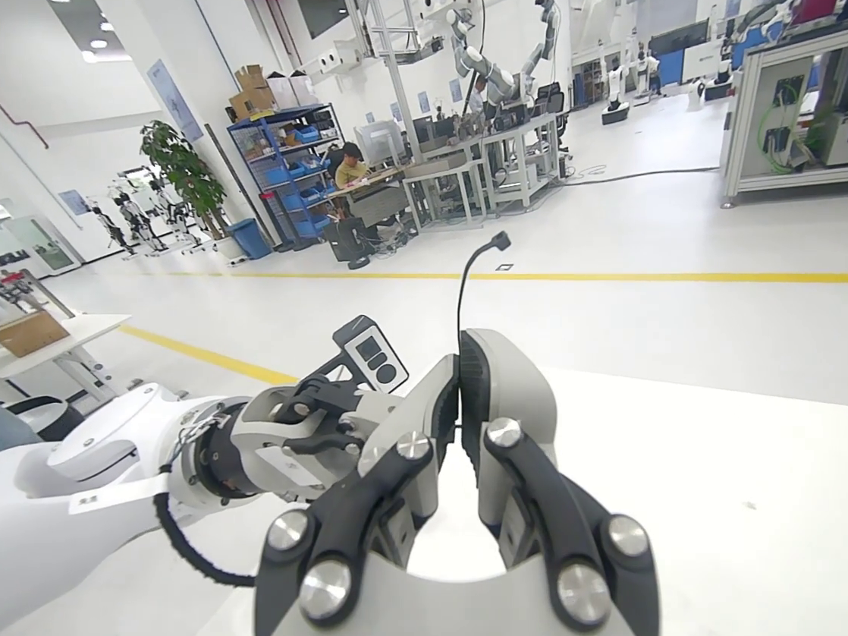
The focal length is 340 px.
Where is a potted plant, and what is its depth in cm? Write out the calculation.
Position in the image: (174, 159)
Edges: (174, 189), (207, 164)
Apparent size = sqrt((207 - 174)**2 + (189 - 164)**2) = 41 px
Actual size ~ 54.3 cm
Depth = focal length * actual size / apparent size = 340 * 54.3 / 41 = 450.3 cm
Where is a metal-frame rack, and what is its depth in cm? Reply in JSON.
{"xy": [823, 90], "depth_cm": 220.8}
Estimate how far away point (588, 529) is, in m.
0.066
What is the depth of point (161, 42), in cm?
381.7
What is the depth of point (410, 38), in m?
3.834
